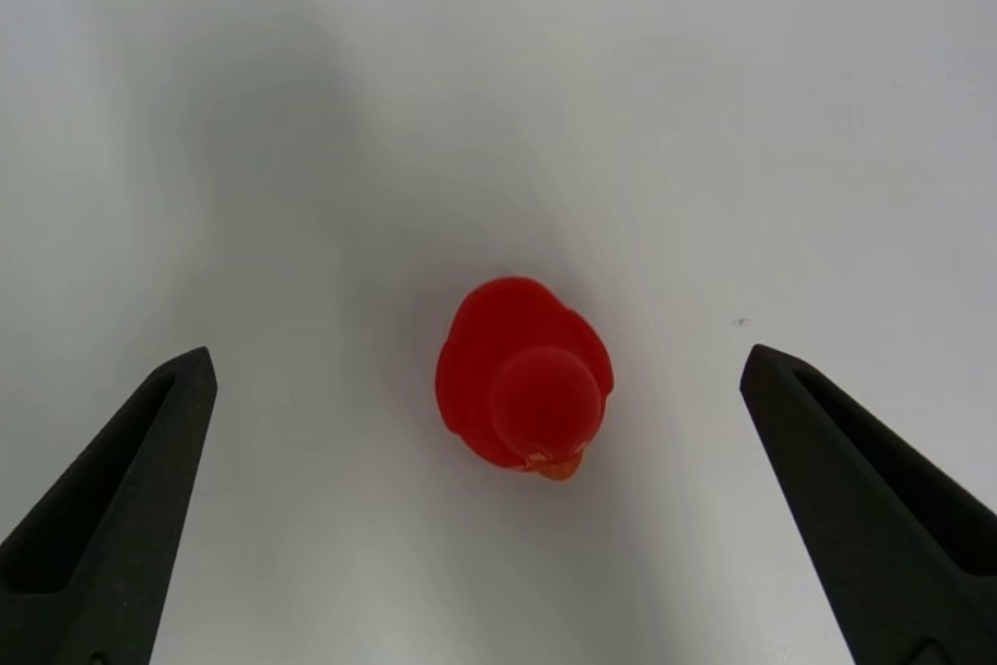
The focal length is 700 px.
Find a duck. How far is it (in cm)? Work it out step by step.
Location: (526, 376)
Endpoints: (491, 464), (556, 295)
Size in pixels = √((556 - 491)² + (464 - 295)²) = 181 px
True size ≈ 4.8 cm
Depth = focal length · true size / size in pixels = 700 · 4.8 / 181 = 18.6 cm
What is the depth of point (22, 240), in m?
0.208
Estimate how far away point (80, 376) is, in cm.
20.3
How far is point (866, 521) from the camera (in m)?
0.087
